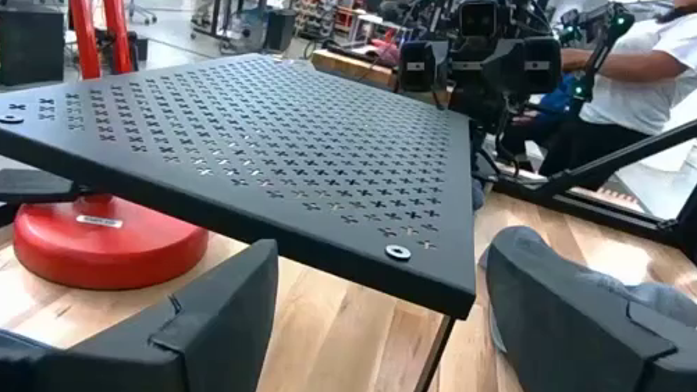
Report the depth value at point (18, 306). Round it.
32 centimeters
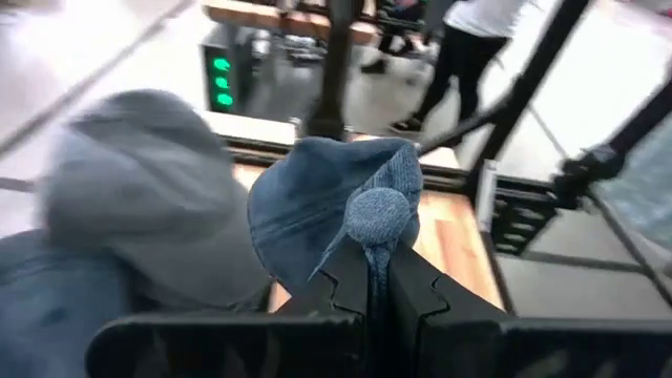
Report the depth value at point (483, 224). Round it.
75 centimeters
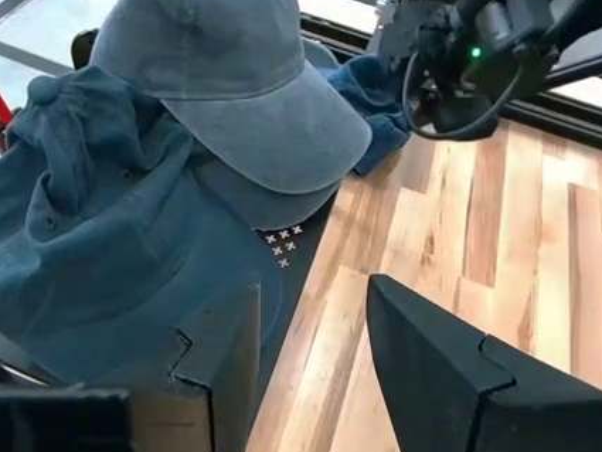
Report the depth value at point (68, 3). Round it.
194 centimeters
